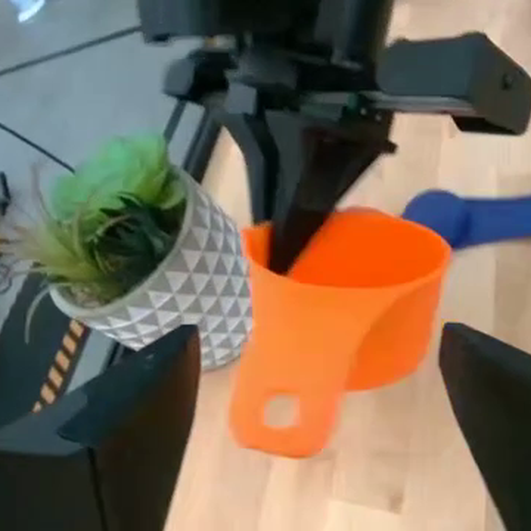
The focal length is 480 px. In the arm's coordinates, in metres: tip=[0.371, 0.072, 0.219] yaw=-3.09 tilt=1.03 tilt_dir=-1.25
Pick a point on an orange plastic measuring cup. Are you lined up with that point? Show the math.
Orange plastic measuring cup: pixel (345, 311)
Spot straight below the gripper: (458, 507)
Offset right in the picture ≈ -0.003 m
Offset up in the picture ≈ 0.028 m
Picture right, in the arm's axes = (cos(yaw), sin(yaw)) = (cos(-3.09), sin(-3.09)) = (-0.999, -0.052)
Picture up, in the arm's axes = (-sin(yaw), cos(yaw)) = (0.052, -0.999)
Move = offset right × picture right + offset up × picture up = -0.003 × (-0.999, -0.052) + 0.028 × (0.052, -0.999) = (0.004, -0.028) m
Target = tip + move = (0.371, 0.072) + (0.004, -0.028) = (0.375, 0.044) m
Length of the move = √(0.004² + (-0.028)²) = 0.028 m
Lined up (within 0.02 m)? 0.028 ≥ 0.02, so no
